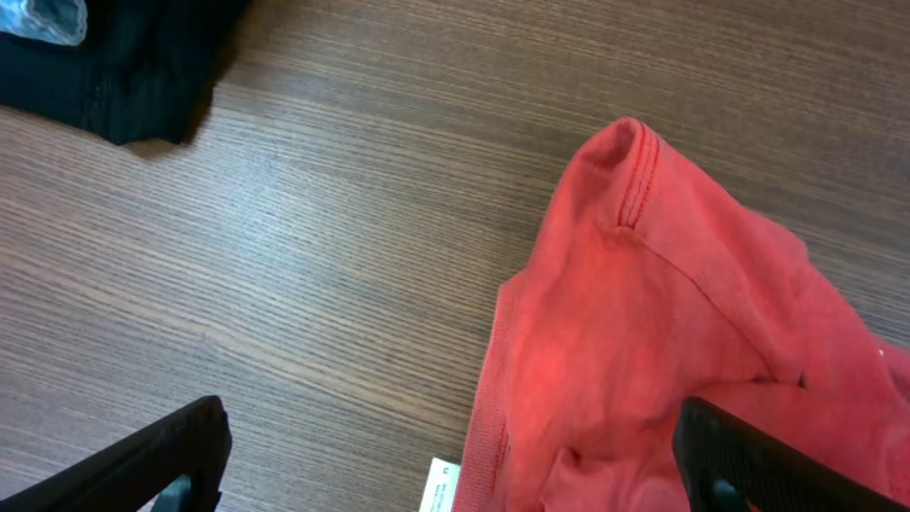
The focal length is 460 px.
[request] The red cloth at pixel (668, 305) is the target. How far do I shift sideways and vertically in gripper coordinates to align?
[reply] right: 9.4 centimeters, down: 3.5 centimeters
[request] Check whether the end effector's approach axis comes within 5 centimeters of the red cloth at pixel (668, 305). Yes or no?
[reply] no
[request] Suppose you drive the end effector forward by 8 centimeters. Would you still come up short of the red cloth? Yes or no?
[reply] yes
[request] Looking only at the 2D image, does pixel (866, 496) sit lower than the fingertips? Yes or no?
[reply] yes
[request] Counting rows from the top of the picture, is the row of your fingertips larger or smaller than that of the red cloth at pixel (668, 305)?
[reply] larger
